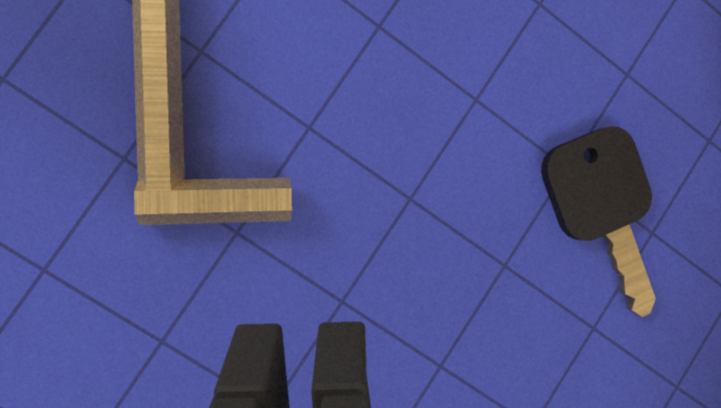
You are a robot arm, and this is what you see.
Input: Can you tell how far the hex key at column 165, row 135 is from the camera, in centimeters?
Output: 12.2 centimeters, roughly.
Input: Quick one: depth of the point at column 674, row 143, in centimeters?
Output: I'd say 15.3 centimeters.
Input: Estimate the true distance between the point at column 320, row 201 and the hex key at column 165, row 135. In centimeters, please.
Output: About 3.8 centimeters.
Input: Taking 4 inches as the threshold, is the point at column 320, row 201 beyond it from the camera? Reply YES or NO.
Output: YES
